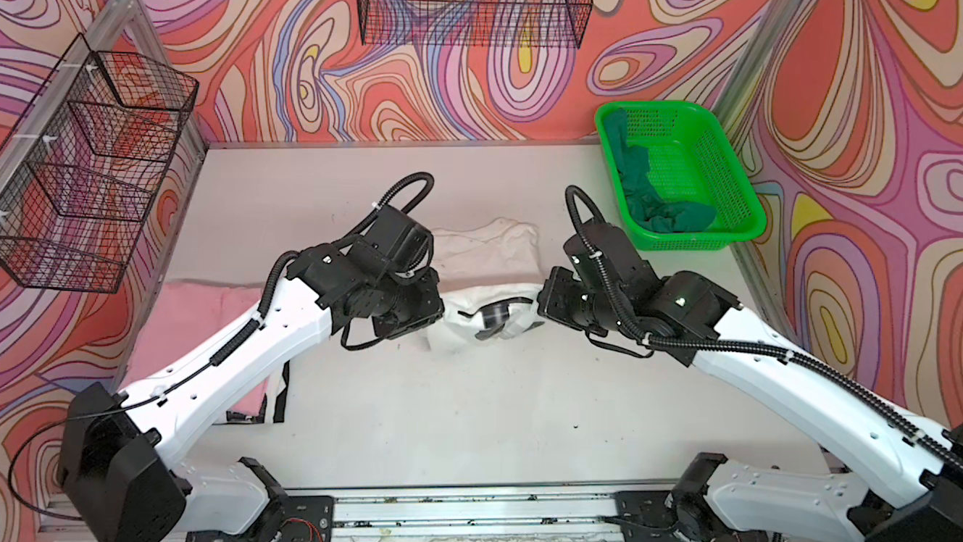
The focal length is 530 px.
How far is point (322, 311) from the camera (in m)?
0.505
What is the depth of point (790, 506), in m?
0.541
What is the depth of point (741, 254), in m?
1.079
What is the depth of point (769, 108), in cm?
107.2
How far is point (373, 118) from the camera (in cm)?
123.3
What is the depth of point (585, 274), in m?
0.592
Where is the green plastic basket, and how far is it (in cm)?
(665, 162), 121.5 cm
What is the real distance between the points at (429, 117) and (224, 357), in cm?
86.4
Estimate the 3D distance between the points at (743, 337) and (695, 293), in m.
0.057
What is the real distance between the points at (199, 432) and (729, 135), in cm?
120.3
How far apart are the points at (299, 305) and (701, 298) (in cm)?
39.3
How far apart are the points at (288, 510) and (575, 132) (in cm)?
96.3
